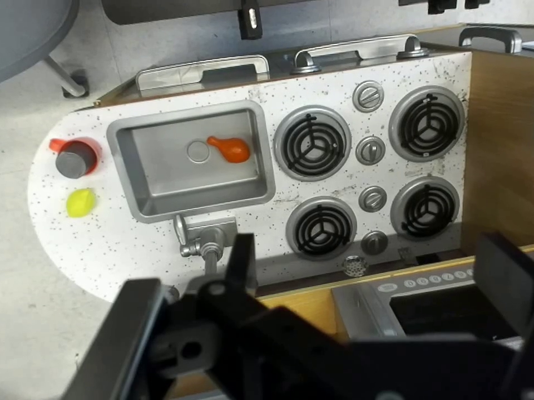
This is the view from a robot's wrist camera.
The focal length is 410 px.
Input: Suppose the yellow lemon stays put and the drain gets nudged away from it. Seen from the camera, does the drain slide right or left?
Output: right
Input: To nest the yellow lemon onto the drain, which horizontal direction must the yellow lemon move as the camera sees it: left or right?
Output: right
